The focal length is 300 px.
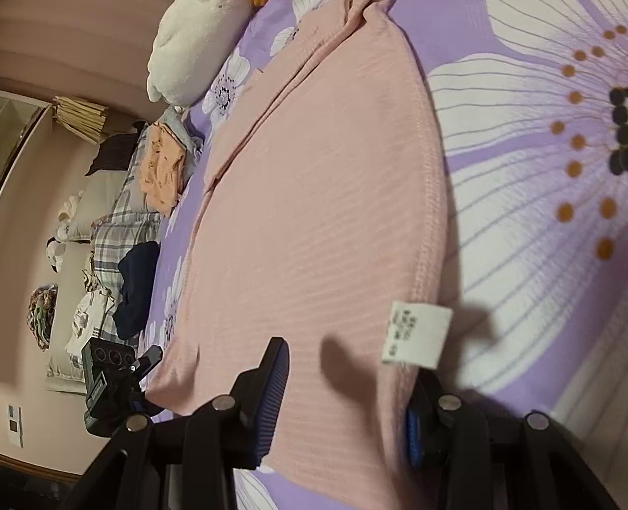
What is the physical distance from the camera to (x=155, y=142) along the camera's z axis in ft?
2.38

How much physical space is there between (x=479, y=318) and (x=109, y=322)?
1212mm

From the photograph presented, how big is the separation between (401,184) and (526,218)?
0.05 m

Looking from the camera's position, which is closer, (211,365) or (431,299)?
(431,299)

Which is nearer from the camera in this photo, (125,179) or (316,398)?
(316,398)

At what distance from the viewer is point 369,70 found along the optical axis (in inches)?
6.34

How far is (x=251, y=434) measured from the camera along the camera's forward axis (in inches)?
2.67

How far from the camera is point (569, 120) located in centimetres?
6.4

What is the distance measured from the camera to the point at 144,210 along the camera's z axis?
1.16 metres

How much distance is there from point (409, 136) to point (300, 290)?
3.73 inches

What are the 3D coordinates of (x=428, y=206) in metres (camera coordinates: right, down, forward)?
(0.040, -0.017, 0.100)

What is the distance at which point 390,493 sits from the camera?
7.5 centimetres

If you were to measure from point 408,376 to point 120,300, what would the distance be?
1.16m

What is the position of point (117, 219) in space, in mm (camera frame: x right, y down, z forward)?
(-927, -176, 1188)

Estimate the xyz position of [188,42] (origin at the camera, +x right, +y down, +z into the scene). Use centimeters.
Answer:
(-27.6, -44.8, 48.0)

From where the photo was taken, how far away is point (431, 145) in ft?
0.35

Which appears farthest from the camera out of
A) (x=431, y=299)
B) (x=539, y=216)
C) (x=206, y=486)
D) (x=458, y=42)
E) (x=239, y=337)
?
(x=239, y=337)

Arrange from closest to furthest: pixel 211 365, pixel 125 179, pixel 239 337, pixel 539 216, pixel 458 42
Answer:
1. pixel 539 216
2. pixel 458 42
3. pixel 239 337
4. pixel 211 365
5. pixel 125 179

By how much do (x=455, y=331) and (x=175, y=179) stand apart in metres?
0.81

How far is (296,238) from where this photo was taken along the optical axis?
0.18 meters

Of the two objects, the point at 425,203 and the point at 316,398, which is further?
the point at 316,398

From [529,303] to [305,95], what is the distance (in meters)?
0.23

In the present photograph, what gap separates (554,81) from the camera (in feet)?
0.23
